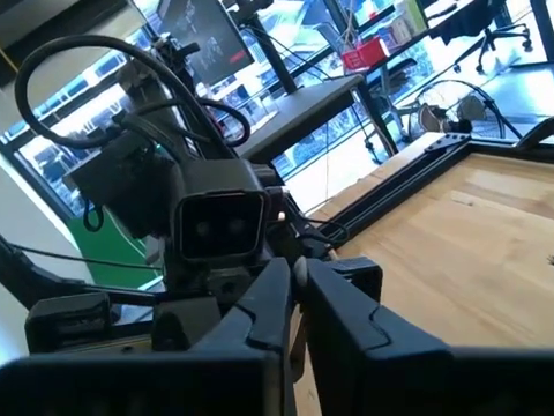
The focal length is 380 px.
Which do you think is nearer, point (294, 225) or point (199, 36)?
point (294, 225)

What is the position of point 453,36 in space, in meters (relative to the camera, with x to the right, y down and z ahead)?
(1.524, -1.487, 3.273)

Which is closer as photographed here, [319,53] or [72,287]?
[72,287]

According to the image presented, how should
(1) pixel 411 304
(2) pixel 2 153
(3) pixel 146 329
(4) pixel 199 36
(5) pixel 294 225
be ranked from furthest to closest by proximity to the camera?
1. (2) pixel 2 153
2. (4) pixel 199 36
3. (5) pixel 294 225
4. (1) pixel 411 304
5. (3) pixel 146 329

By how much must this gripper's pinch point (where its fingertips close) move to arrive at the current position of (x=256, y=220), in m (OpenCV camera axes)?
(-0.018, -0.012, 0.094)

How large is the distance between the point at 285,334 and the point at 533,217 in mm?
507

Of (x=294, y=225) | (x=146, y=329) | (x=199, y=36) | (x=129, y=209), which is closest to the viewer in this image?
(x=146, y=329)

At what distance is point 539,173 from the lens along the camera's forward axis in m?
0.526

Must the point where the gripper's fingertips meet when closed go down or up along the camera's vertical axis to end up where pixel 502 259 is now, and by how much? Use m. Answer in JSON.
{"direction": "down", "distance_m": 0.041}

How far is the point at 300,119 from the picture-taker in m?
1.022

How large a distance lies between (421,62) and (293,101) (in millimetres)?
2328

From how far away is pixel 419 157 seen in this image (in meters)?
0.720

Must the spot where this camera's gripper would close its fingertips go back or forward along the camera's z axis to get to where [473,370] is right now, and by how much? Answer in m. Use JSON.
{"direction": "back", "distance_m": 0.074}

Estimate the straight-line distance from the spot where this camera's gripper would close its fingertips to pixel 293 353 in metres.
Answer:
0.097

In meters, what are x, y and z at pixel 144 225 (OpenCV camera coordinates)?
(-0.086, 0.012, 0.240)

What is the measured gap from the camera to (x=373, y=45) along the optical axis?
87.48 inches

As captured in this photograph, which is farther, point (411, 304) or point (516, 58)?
point (516, 58)

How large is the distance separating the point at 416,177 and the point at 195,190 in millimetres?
571

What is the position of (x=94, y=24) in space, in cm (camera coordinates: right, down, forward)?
(-150.0, -149.9, 298.8)

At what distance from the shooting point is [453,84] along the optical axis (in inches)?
91.95

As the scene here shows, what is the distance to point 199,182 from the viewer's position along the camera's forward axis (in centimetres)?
18.8

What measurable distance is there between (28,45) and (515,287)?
358.8 cm

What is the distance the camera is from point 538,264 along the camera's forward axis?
40.7cm

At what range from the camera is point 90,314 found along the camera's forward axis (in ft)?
0.570

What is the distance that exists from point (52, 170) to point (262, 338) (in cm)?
375.9

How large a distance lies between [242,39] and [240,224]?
35.42 inches

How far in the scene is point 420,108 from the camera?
2.064 metres
